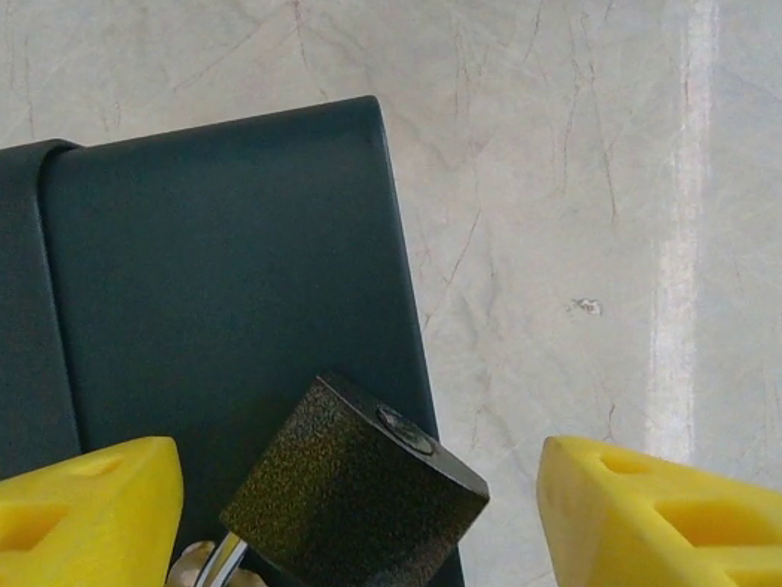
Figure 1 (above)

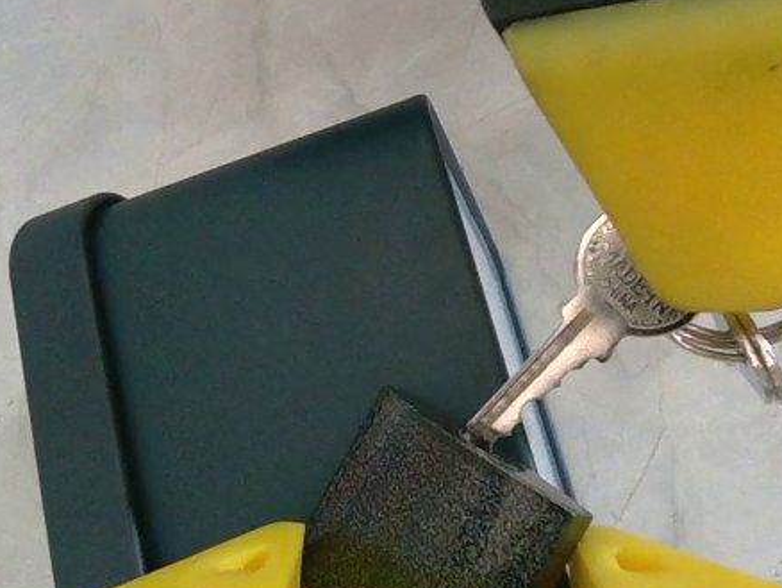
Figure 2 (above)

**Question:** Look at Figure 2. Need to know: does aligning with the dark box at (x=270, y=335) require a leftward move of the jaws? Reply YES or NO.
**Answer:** YES.

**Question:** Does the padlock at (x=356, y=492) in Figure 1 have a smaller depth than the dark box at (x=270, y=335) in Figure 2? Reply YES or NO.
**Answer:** YES.

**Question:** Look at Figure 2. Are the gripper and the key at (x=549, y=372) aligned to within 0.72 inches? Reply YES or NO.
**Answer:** NO.

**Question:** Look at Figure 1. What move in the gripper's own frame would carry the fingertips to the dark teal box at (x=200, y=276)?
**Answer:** Left by 1 inch, up by 1 inch, forward by 1 inch.

